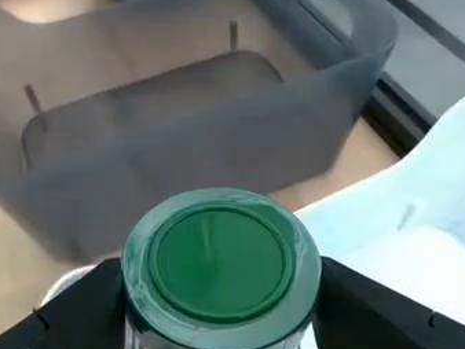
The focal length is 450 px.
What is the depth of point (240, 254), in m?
0.096
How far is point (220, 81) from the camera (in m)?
0.299
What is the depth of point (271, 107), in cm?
18.4
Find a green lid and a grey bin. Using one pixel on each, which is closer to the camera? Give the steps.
Green lid: at (220, 257), depth ≈ 9.6 cm
Grey bin: at (193, 88), depth ≈ 29.8 cm
Depths: 9.6 < 29.8
Closer: green lid
